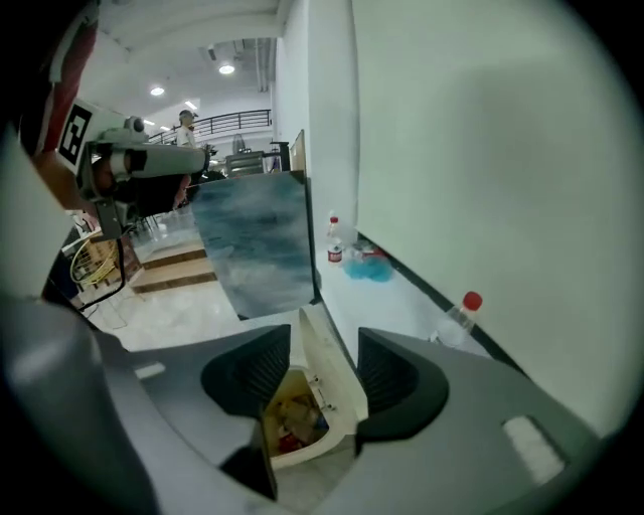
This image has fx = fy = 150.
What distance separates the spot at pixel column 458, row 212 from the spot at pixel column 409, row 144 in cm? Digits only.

24.1

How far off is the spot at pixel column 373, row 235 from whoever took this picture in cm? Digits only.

64.2

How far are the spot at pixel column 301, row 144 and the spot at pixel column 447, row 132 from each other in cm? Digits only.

63.4

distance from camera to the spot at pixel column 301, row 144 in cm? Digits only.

65.0

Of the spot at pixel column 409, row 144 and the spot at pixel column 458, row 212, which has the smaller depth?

spot at pixel column 458, row 212

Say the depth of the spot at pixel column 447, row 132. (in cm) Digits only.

23.2

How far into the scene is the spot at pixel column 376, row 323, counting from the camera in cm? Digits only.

42.5

